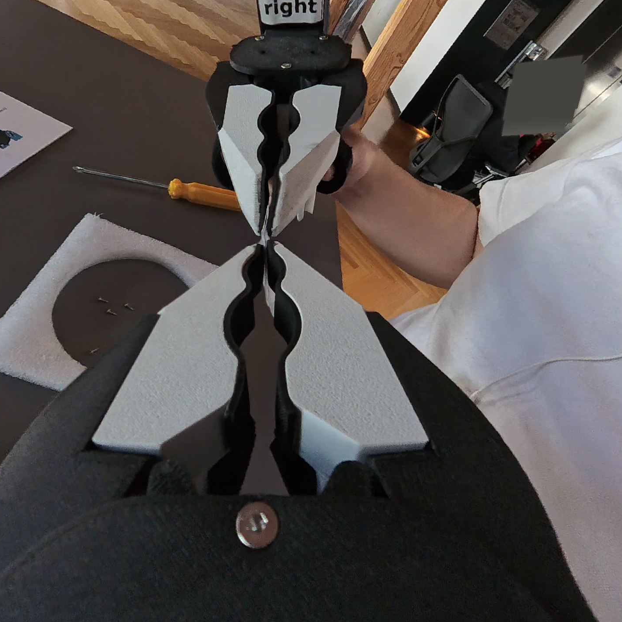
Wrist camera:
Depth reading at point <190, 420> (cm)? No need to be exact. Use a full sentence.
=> Along the camera's viewing axis, point <190, 420> is 7 centimetres out.
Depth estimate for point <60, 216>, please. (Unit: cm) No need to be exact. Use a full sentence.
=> Point <60, 216> has a depth from the camera of 23 centimetres.
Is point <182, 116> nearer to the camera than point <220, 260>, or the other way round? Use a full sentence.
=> Comparing how far point <220, 260> and point <182, 116> are from the camera, the nearer is point <220, 260>.
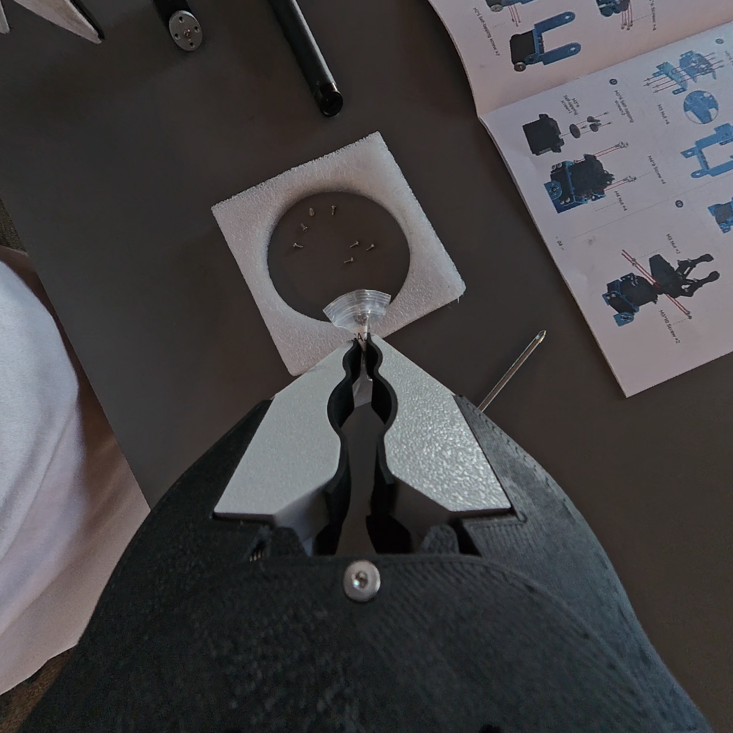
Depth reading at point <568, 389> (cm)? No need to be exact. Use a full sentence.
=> Along the camera's viewing axis, point <568, 389> is 19 centimetres out.
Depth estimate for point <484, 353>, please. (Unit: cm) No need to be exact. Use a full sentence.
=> Point <484, 353> has a depth from the camera of 19 centimetres.
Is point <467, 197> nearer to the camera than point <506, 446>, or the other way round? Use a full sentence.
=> Comparing how far point <506, 446> and point <467, 197> are from the camera, the nearer is point <506, 446>.
